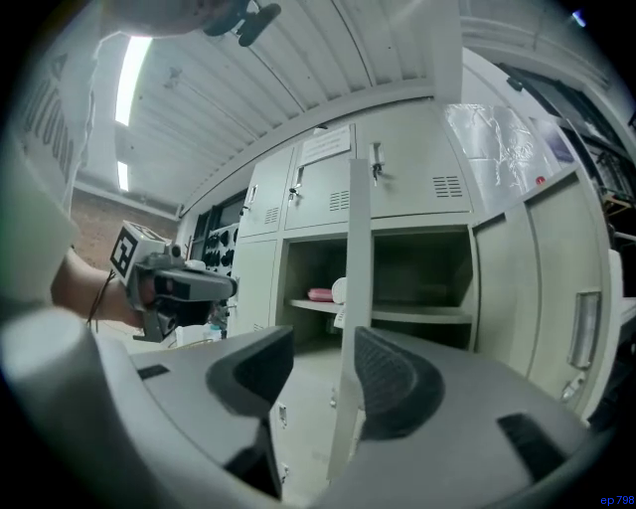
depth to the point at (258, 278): 0.53m
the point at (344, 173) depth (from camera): 0.44m
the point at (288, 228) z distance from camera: 0.51m
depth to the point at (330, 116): 1.13m
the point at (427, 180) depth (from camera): 0.32m
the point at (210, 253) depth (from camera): 2.48m
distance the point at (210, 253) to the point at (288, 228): 2.84m
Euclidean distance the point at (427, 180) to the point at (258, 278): 0.62m
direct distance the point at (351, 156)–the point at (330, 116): 1.19m
